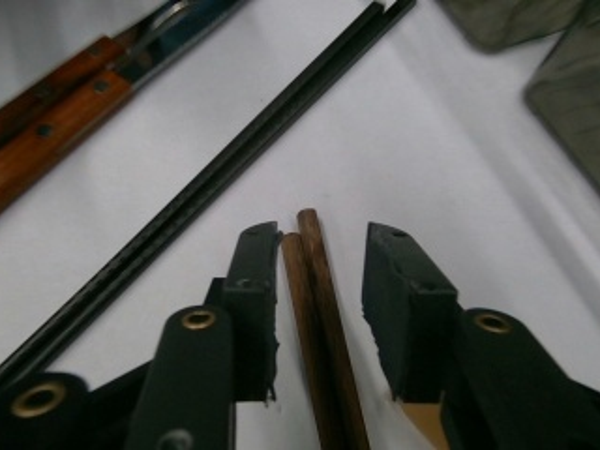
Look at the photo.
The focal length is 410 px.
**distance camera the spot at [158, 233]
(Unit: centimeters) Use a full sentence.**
The depth of the spot at [158, 233] is 13.6 cm.

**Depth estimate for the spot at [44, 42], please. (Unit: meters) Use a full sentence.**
The spot at [44, 42] has a depth from the camera of 0.176 m.

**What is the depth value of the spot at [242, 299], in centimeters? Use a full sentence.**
The spot at [242, 299] appears at a camera distance of 7.1 cm.

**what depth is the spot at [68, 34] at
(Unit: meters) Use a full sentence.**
The estimated depth of the spot at [68, 34] from the camera is 0.178 m.

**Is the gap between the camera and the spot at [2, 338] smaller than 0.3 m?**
Yes.

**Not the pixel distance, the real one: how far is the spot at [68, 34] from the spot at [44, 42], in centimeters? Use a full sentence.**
The straight-line distance between the spot at [68, 34] and the spot at [44, 42] is 1.1 cm.

